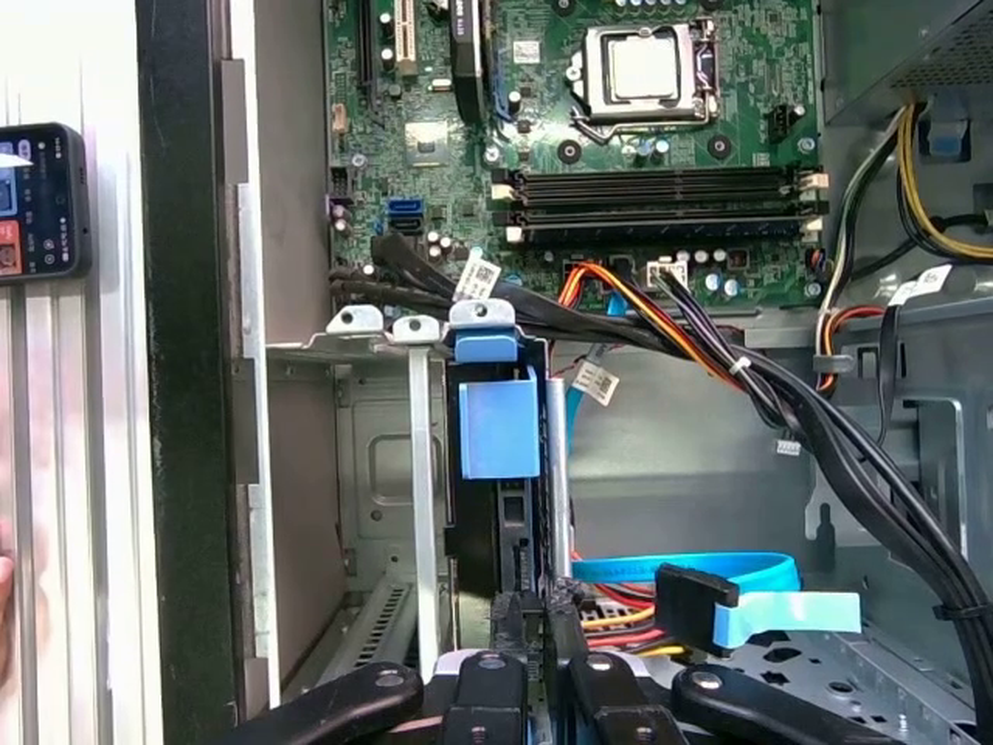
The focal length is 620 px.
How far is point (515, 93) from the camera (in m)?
0.302
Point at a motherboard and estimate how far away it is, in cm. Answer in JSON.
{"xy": [539, 135], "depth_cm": 30.5}
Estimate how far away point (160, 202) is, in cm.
14.8
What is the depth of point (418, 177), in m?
0.305
